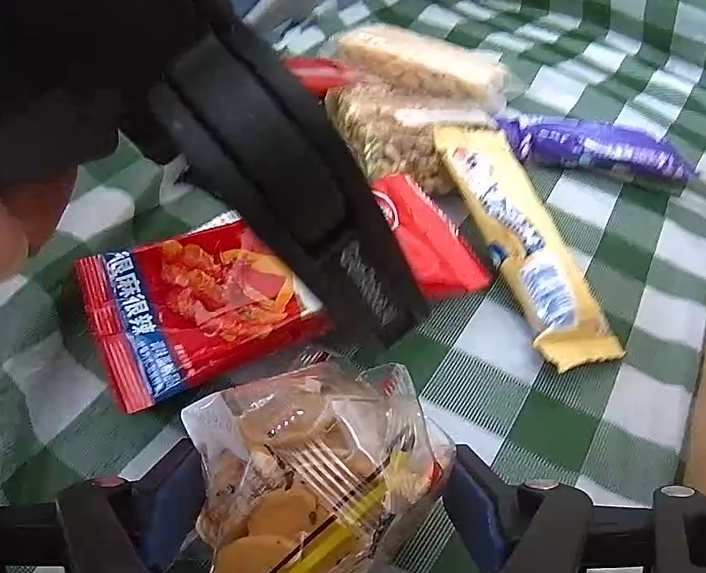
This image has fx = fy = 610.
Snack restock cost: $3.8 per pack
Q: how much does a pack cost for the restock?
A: A pack costs $3.8.
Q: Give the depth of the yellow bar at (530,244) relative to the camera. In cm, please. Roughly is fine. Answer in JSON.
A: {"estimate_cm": 24}
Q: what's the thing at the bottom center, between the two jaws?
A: clear packet of small round biscuits
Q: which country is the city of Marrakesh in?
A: Morocco
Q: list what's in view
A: Several packaged snacks in red, yellow, purple and clear wrappers on a cloth, plus black gripper parts and a bit of a hand.
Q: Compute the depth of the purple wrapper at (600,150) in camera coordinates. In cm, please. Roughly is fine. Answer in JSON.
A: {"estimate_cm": 31}
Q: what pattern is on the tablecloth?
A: green and white checks
